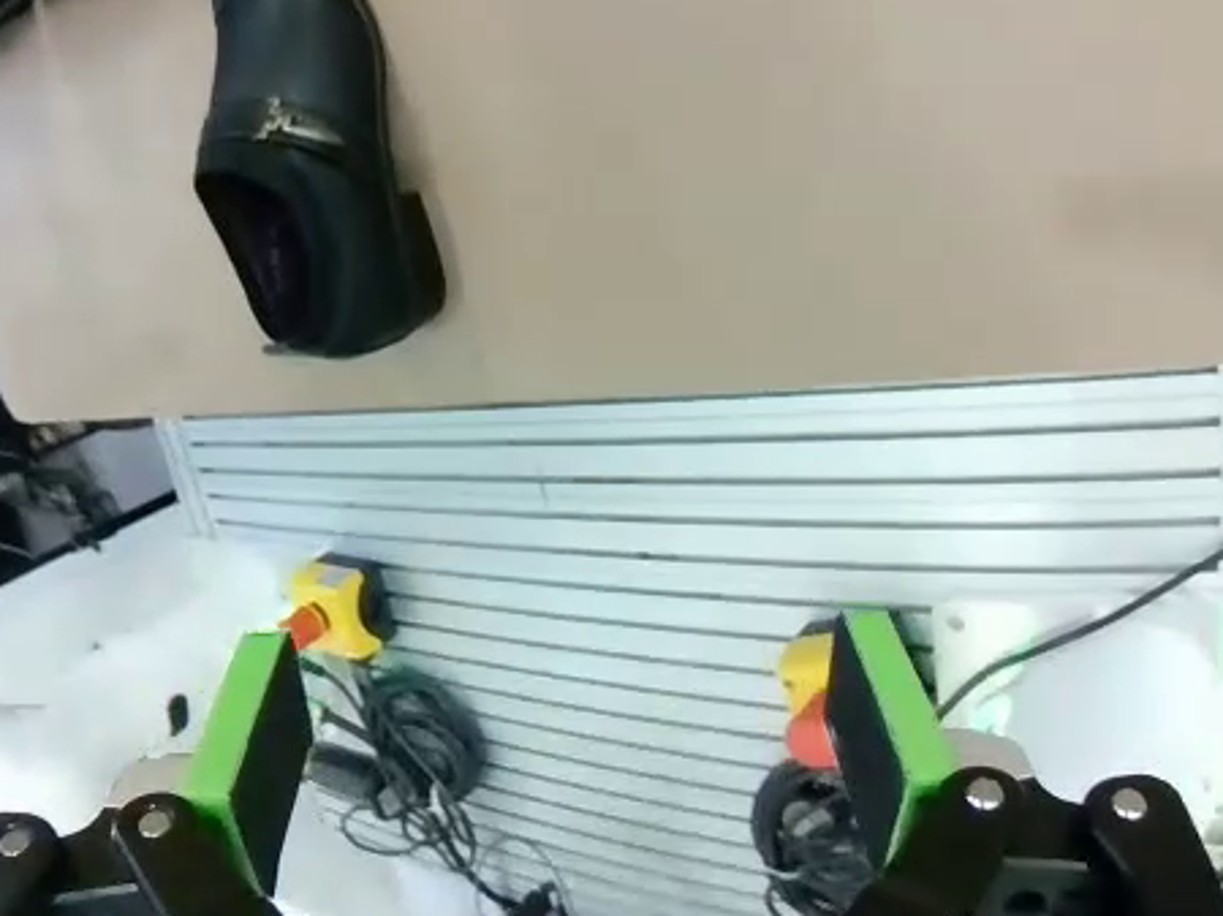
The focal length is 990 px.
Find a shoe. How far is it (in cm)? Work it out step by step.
Location: (330, 248)
Edge pixels: (200, 151), (384, 102)
Size in the image = sqrt((384 - 200)^2 + (151 - 102)^2) = 190 px
Actual size: about 10.0 cm
Distance from the camera = focal length * actual size / size in the image = 990 * 10.0 / 190 = 52.1 cm
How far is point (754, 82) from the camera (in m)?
0.41
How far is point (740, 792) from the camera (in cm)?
73.3
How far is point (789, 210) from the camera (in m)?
0.42
